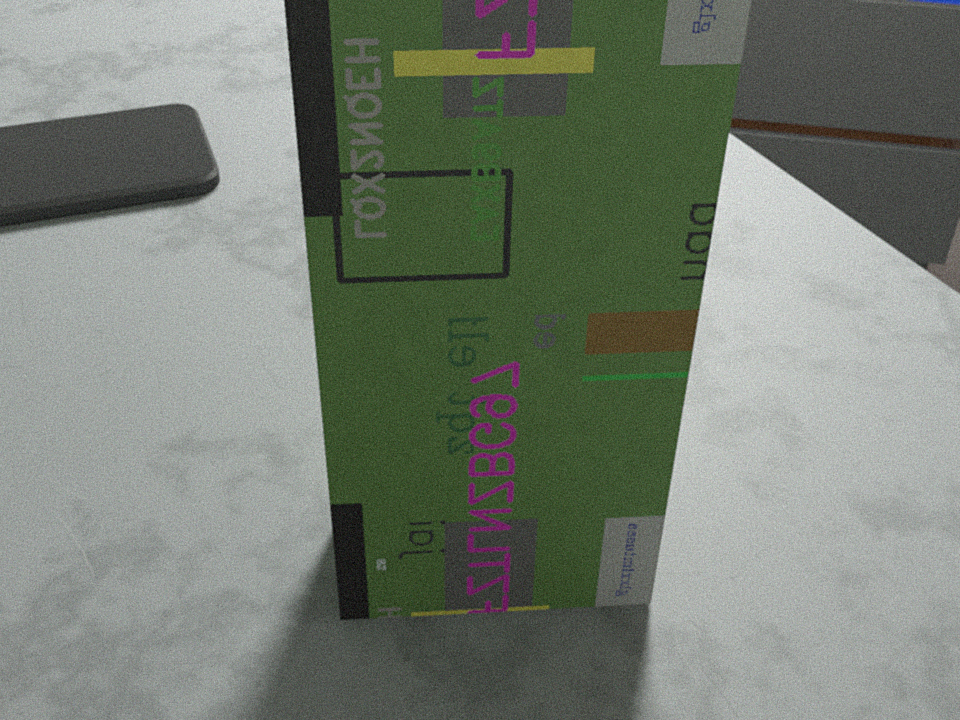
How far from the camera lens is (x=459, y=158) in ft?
0.727

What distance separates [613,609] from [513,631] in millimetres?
28

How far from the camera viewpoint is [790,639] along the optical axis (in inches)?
11.89

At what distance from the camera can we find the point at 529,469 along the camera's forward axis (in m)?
0.275

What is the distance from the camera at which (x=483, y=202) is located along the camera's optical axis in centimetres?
22.8

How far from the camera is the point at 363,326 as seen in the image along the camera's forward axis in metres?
0.245

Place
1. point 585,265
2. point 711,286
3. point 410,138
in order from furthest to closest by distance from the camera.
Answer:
point 711,286 > point 585,265 > point 410,138

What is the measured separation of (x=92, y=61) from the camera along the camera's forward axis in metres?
0.572

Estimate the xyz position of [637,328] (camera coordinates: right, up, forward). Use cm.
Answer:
(3.4, 0.7, 25.1)

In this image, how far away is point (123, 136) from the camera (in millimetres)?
494

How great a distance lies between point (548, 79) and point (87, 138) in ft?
1.098

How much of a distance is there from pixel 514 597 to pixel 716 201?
4.88 inches

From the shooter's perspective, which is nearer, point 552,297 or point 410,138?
point 410,138

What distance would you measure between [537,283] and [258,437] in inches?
5.85

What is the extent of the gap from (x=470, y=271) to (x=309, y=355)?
0.164 m

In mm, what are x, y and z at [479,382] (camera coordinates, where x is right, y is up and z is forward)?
(0, -5, 257)

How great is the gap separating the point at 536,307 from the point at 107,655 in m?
0.146

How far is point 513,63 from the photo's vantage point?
21.0 centimetres

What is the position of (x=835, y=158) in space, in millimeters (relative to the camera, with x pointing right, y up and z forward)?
(419, 237, 1364)

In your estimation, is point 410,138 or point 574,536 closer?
point 410,138

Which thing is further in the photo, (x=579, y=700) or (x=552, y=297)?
(x=579, y=700)

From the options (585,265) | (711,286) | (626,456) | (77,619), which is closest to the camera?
(585,265)

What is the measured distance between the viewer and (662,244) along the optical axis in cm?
23.8
